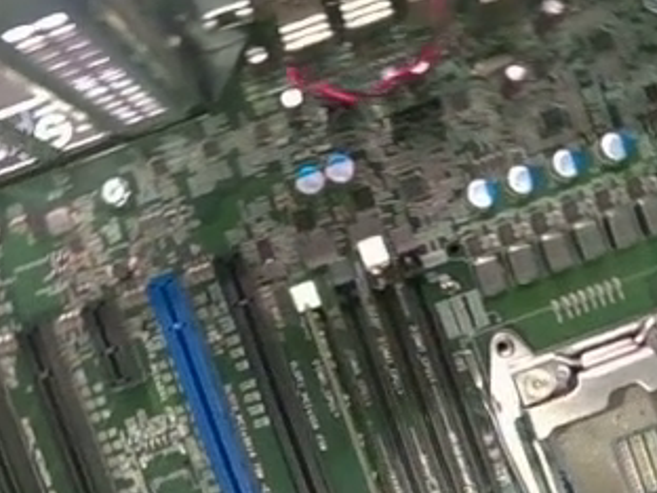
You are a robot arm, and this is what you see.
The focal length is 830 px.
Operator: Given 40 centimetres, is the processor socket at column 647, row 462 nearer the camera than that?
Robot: yes
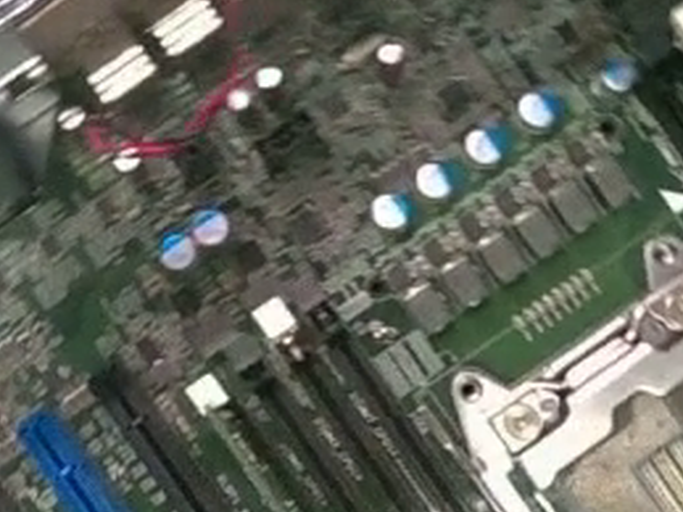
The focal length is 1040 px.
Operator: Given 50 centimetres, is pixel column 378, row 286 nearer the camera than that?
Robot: yes
